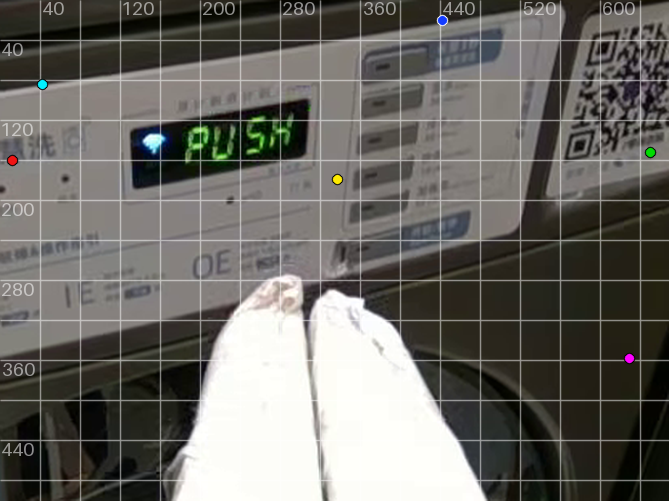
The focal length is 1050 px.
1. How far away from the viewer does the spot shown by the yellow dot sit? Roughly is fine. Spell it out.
four hundred twenty-three millimetres
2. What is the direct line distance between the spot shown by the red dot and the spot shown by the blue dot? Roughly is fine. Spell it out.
one hundred sixty-seven millimetres
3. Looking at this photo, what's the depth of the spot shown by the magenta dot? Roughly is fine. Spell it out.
six hundred fifteen millimetres
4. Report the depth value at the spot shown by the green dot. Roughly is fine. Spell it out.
five hundred twenty-seven millimetres
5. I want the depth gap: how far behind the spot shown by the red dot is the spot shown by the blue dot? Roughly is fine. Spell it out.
sixty-three millimetres
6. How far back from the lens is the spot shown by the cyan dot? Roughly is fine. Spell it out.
three hundred forty-two millimetres
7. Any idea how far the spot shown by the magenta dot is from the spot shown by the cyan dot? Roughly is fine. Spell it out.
three hundred ninety-two millimetres
